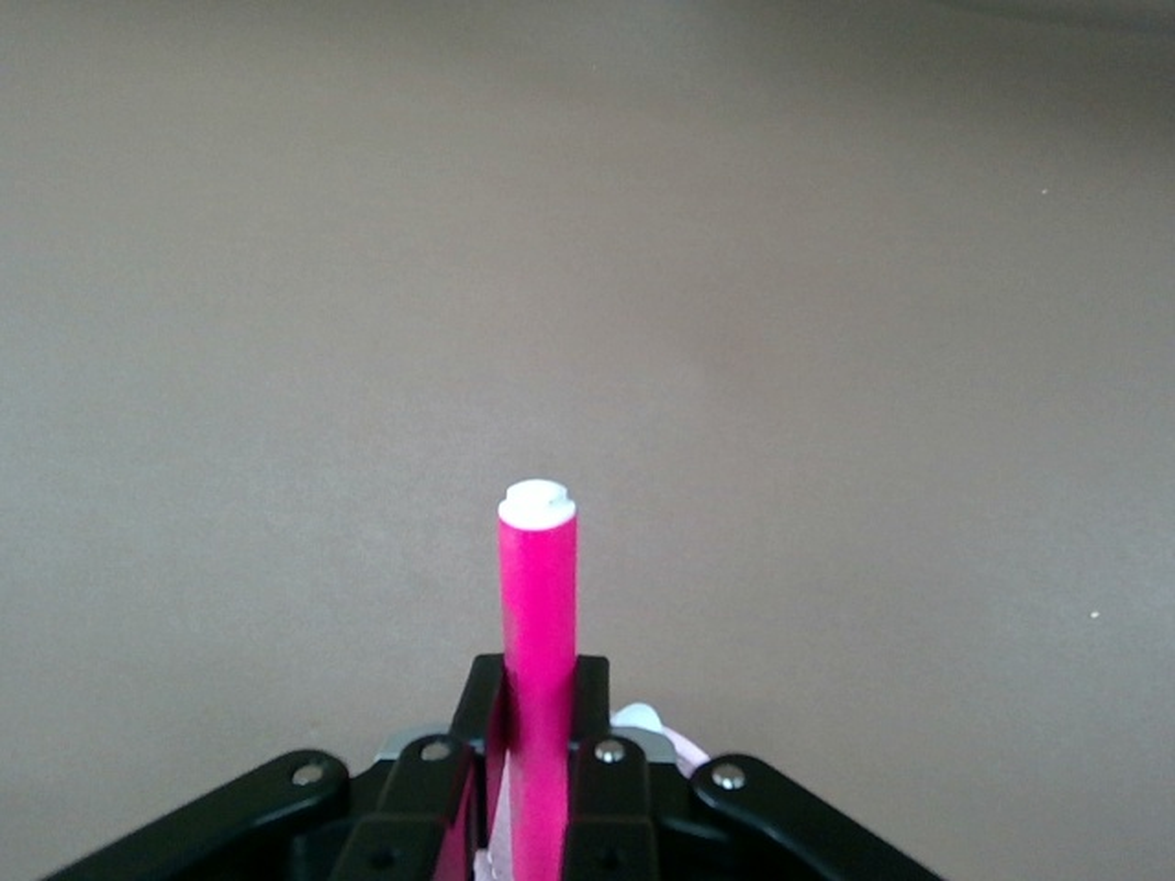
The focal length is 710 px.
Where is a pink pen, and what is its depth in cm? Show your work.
Pixel: (537, 514)
Endpoints: (507, 680), (571, 680)
Apparent size = 571 - 507 = 64 px
True size ≈ 1.3 cm
Depth = focal length · true size / apparent size = 710 · 1.3 / 64 = 14.4 cm
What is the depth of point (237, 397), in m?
0.336
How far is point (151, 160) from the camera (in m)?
0.382
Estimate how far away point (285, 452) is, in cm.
32.6
